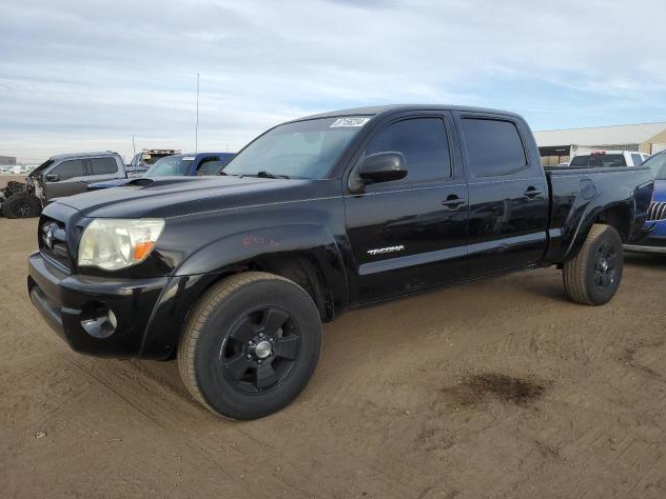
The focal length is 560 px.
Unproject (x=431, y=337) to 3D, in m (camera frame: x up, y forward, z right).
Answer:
(-0.71, 4.52, 0.80)

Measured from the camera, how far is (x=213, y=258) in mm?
2917

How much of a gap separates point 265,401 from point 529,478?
4.66 feet

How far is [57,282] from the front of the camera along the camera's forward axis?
2993mm

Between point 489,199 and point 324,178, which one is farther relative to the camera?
point 489,199

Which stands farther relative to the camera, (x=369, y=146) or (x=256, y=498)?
(x=369, y=146)

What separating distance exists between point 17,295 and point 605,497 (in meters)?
5.79

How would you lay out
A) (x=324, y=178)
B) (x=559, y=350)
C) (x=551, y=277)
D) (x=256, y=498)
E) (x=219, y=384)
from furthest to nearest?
(x=551, y=277) > (x=559, y=350) > (x=324, y=178) > (x=219, y=384) > (x=256, y=498)

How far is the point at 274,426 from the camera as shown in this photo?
3073 mm

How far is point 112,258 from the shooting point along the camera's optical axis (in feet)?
9.42

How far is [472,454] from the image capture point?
2755 millimetres

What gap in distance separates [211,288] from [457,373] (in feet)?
5.90

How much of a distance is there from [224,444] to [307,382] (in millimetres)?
637

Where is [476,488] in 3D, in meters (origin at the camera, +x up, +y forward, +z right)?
(-1.06, 2.47, 0.64)

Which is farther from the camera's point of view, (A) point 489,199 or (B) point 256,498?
(A) point 489,199

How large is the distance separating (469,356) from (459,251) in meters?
0.78

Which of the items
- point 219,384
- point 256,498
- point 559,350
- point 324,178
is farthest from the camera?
point 559,350

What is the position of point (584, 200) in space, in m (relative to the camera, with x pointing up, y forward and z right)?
(0.44, 5.03, 2.27)

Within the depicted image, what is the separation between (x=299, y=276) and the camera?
11.3 feet

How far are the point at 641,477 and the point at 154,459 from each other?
230cm

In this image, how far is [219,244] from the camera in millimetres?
2948

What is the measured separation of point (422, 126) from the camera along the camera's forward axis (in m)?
4.06

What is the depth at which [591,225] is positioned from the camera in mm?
5195
